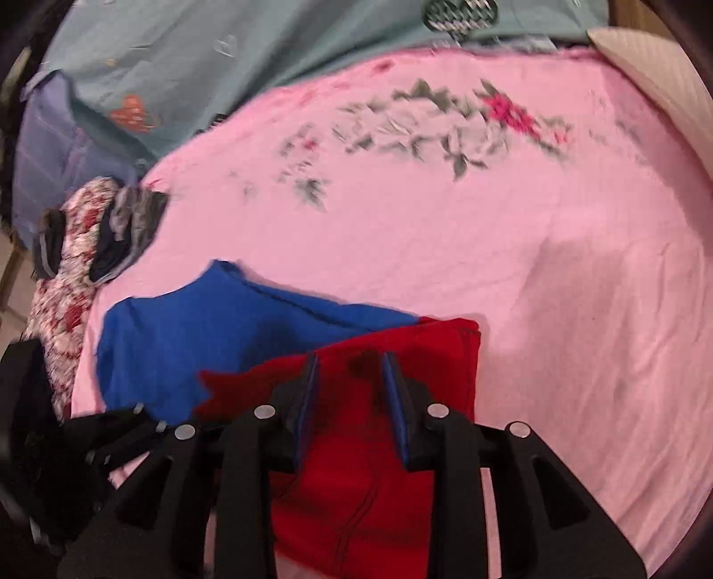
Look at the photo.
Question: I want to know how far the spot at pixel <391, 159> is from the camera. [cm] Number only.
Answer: 24.9

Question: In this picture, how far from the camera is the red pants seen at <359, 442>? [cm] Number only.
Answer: 13.3

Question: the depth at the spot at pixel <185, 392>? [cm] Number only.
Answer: 20.2

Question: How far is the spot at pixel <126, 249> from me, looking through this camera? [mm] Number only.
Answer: 397

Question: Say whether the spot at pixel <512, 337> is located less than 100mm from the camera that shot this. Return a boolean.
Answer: False

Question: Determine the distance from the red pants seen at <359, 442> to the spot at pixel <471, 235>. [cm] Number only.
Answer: 15.7

